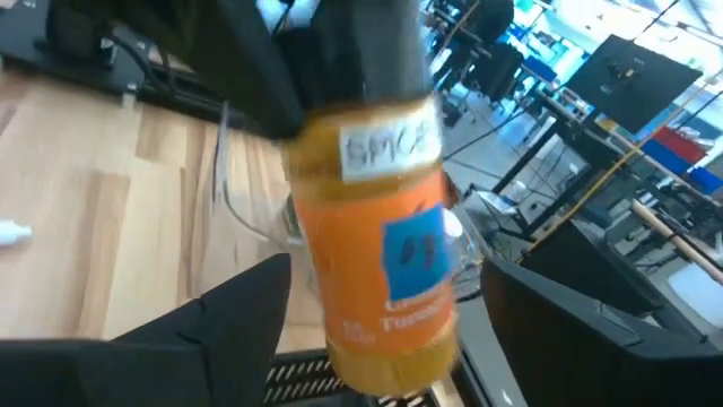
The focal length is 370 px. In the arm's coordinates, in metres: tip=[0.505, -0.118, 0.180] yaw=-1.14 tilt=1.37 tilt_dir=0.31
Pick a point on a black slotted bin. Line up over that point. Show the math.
Black slotted bin: pixel (305, 384)
Where the gripper would land: (394, 267)
Error right in the image ≈ 0.042 m, ignoring height (the point only appears left of the landing spot because of the viewpoint)
Error up in the image ≈ 0.059 m, ignoring height (the point only appears below the landing spot because of the viewpoint)
Image right, in the arm's axes = (cos(yaw), sin(yaw)) = (cos(-1.14), sin(-1.14)) = (0.418, -0.909)
Image up, in the arm's axes = (-sin(yaw), cos(yaw)) = (0.909, 0.418)
Move = error right × image right + error up × image up = 0.042 × (0.418, -0.909) + 0.059 × (0.909, 0.418) = (0.071, -0.014) m
New position = tip + move = (0.505, -0.118) + (0.071, -0.014) = (0.576, -0.132) m
Length of the move = √(0.071² + (-0.014)²) = 0.072 m
Lined up already (within 0.02 m)? 0.072 ≥ 0.02, so no
